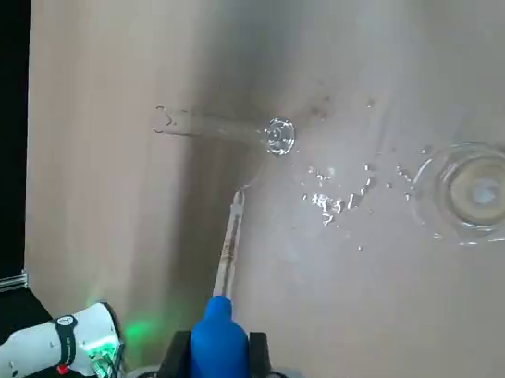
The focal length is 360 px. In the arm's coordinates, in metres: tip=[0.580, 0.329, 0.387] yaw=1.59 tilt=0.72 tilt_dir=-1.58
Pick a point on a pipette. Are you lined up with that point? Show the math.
Pipette: pixel (218, 355)
Where the gripper would land if lowered straight down: (439, 242)
Error right in the picture ≈ 0.015 m (measured parallel to the ground, though from here the point appears left of the landing spot)
Error up in the picture ≈ 0.009 m (measured parallel to the ground, though from here the point appears below the landing spot)
Picture right, in the arm's axes = (cos(yaw), sin(yaw)) = (cos(1.59), sin(1.59)) = (-0.019, 1.000)
Picture up, in the arm's axes = (-sin(yaw), cos(yaw)) = (-1.000, -0.019)
Move = error right × picture right + error up × picture up = 0.015 × (-0.019, 1.000) + 0.009 × (-1.000, -0.019) = (-0.009, 0.015) m
Goal = tip + move = (0.580, 0.329) + (-0.009, 0.015) = (0.571, 0.344) m
Distance to move = √((-0.009)² + 0.015²) = 0.017 m
Lined up (within 0.02 m)? 0.017 < 0.02, so yes
